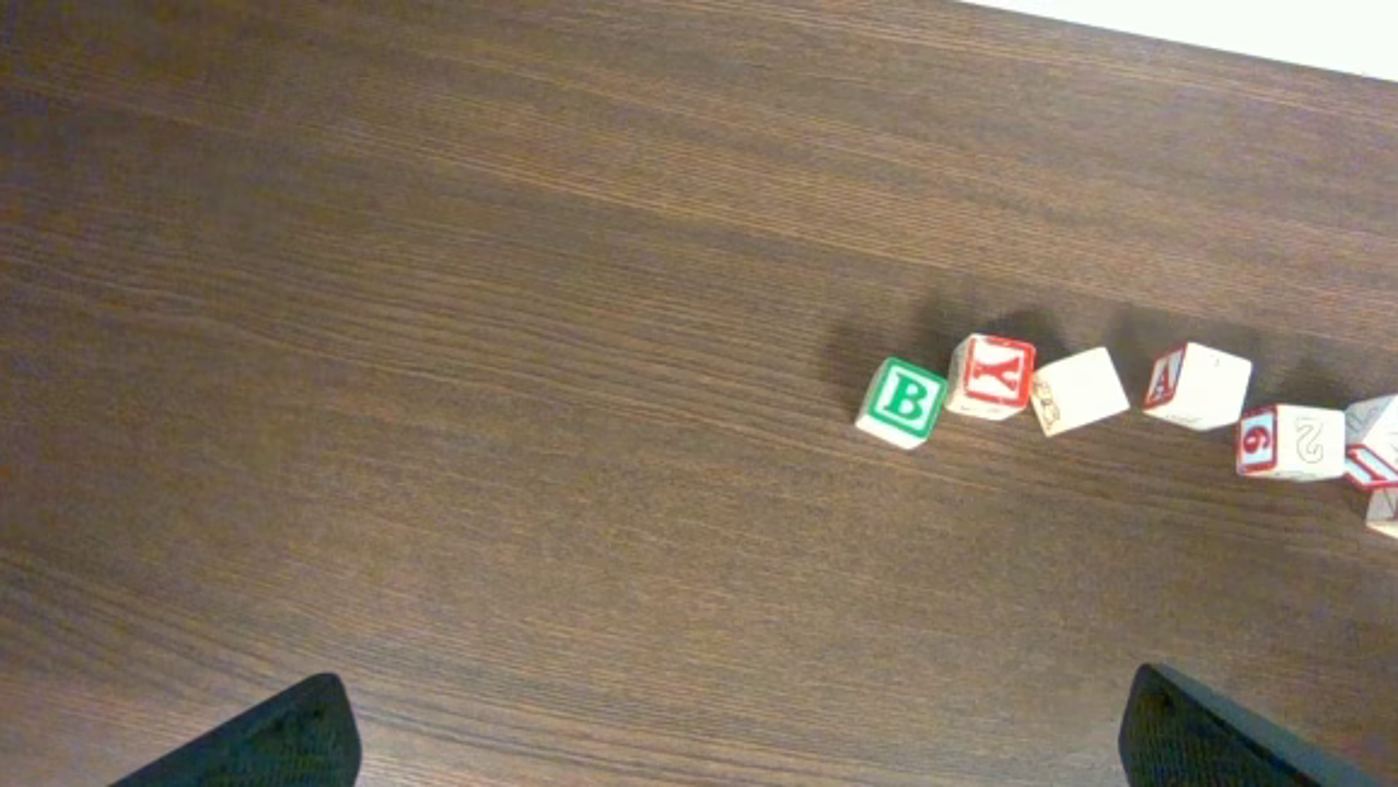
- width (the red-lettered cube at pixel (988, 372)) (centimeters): 3.6
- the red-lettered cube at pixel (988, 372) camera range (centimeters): 35.2
